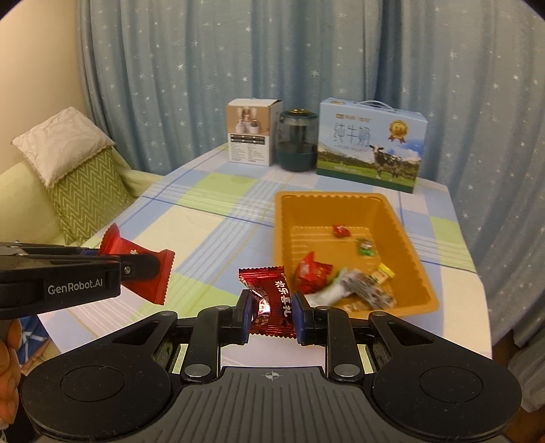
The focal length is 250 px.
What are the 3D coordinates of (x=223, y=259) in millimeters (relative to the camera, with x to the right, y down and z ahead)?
(-84, 40, 437)

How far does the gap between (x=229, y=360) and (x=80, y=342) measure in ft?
0.810

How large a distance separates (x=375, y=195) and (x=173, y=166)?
3.628ft

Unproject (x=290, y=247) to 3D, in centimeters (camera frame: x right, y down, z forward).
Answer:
(3.3, 2.0, 44.7)

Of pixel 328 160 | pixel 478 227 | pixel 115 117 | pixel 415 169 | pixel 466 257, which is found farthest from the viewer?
pixel 115 117

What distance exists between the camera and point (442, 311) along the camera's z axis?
0.325 metres

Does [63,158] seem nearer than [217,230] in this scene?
No

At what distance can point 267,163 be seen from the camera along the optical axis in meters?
0.725

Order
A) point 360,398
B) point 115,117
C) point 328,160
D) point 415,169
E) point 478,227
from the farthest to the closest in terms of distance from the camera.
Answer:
point 115,117 > point 478,227 > point 328,160 > point 415,169 > point 360,398

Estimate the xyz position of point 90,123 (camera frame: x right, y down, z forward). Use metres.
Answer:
(-0.926, -0.573, 0.961)

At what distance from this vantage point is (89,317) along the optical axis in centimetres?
32.6

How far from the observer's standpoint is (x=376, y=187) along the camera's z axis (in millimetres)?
629

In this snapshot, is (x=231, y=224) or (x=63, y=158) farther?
(x=63, y=158)

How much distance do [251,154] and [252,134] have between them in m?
0.065

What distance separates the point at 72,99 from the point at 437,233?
6.051ft

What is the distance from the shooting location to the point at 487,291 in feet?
2.922

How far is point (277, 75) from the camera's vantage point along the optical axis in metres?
0.749

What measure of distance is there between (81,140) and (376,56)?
1.244m

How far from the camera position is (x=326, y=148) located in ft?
2.074

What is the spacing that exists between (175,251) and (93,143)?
0.961m

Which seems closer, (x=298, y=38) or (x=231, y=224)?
(x=231, y=224)

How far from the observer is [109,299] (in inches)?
14.11

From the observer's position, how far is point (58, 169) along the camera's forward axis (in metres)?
0.790
